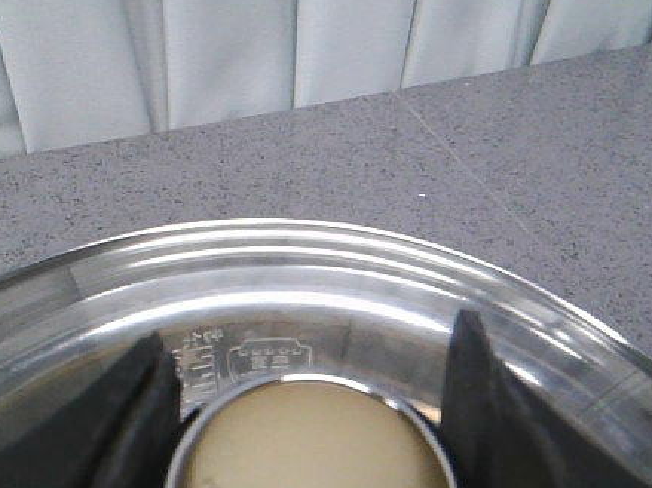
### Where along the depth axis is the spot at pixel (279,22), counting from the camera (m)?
0.51 m

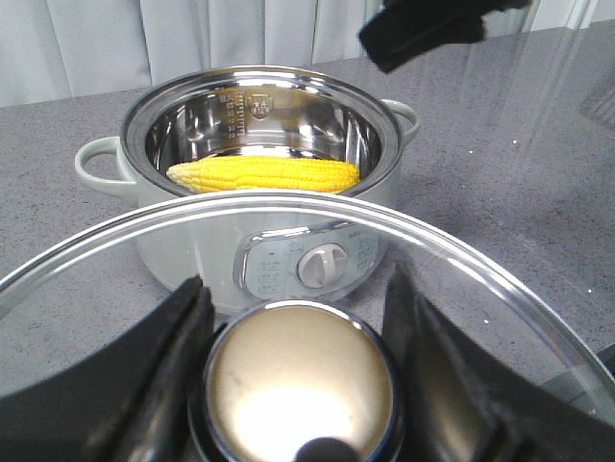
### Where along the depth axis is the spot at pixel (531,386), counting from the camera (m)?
0.08 m

